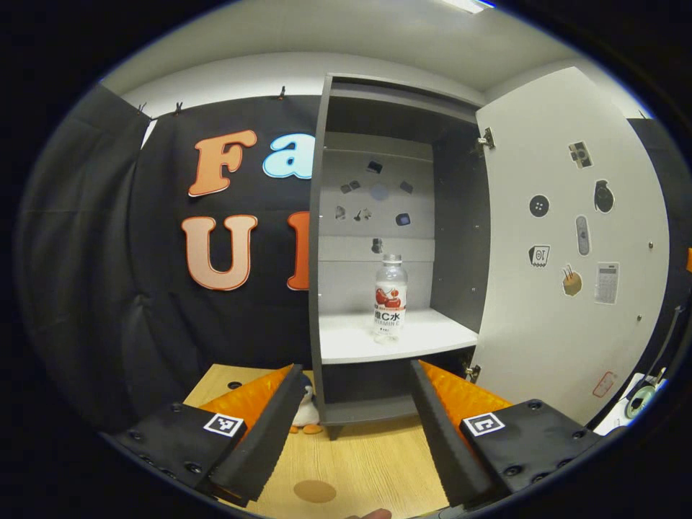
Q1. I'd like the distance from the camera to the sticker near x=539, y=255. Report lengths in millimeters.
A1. Close to 276 mm.

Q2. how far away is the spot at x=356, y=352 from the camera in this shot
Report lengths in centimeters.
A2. It's about 40.0 cm away.

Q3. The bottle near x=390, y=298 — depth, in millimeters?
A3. Estimated at 434 mm.

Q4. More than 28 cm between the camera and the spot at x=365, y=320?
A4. Yes.

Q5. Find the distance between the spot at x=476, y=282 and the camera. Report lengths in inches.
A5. I'd estimate 18.7 in.

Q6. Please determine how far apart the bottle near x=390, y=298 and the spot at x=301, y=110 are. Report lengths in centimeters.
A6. Best guess: 97.7 cm.

